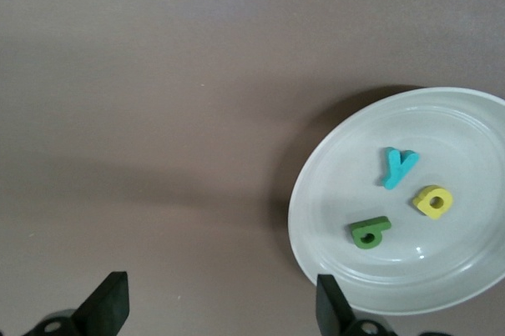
| wrist-cam vertical offset from the gripper axis to the beige plate @ (462, 129) | Up: 3.0 in |
| TCP to the beige plate @ (462, 129) along tool axis | 3.2 in |
| the beige plate @ (462, 129) L-R distance from jaws | Right: 6.8 in |
